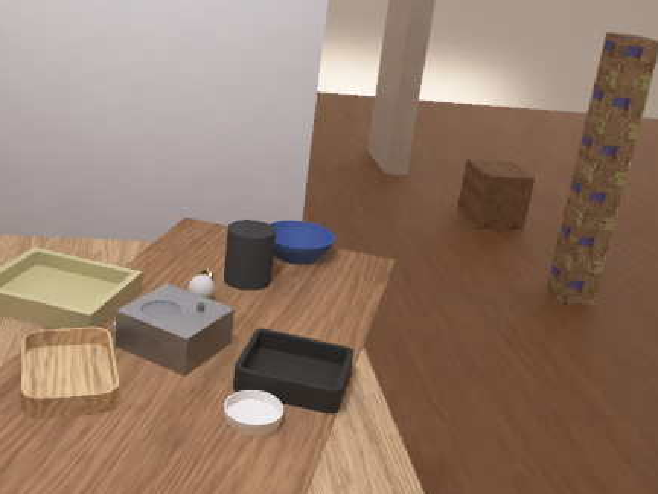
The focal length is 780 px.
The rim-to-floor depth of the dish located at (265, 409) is 0.9 centimetres.
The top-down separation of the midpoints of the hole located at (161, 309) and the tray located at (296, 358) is 14.6 centimetres.
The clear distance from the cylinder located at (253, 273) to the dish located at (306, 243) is 3.4 centimetres.
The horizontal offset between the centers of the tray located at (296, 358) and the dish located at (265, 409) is 7.9 centimetres.
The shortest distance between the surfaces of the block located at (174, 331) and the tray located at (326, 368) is 2.7 centimetres.
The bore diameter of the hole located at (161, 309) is 4.1 centimetres.
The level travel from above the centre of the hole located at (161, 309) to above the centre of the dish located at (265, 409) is 15.1 centimetres.
